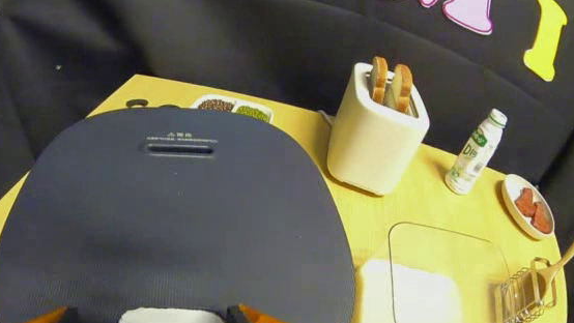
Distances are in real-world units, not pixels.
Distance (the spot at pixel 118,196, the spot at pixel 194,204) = 5.2 cm
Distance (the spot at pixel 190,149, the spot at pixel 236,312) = 14.9 cm
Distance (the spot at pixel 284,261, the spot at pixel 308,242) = 2.4 cm
